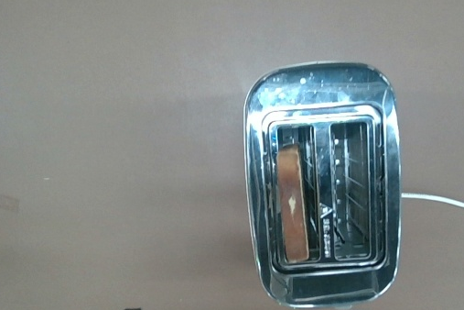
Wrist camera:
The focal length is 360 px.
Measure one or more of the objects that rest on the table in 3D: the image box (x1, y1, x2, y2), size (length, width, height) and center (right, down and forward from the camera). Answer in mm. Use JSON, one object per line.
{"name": "silver metal toaster", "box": [244, 62, 401, 307], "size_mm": [242, 151, 226], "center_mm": [100, 31, 416]}

